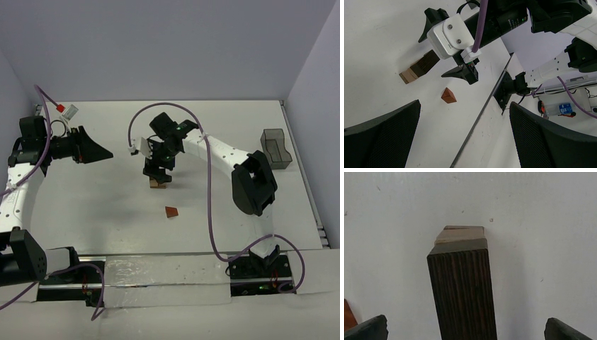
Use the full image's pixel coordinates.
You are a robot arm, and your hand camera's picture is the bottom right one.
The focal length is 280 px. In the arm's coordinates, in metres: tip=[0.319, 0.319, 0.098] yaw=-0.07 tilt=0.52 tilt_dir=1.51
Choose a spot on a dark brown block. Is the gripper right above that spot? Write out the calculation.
Dark brown block: pixel (464, 297)
Going straight down, the gripper lands at: (465, 322)
Offset right in the image ≈ 0.000 m
Offset up in the image ≈ 0.016 m
Image right, in the arm's axes = (cos(yaw), sin(yaw)) = (cos(-0.07), sin(-0.07)) = (0.998, -0.070)
Image up, in the arm's axes = (-sin(yaw), cos(yaw)) = (0.070, 0.998)
Move = offset right × image right + offset up × image up = 0.000 × (0.998, -0.070) + 0.016 × (0.070, 0.998) = (0.001, 0.016) m
New position = tip + move = (0.319, 0.319) + (0.001, 0.016) = (0.320, 0.335) m
Distance to move = √(0.001² + 0.016²) = 0.016 m
Lined up (within 0.02 m)? 0.016 < 0.02, so yes
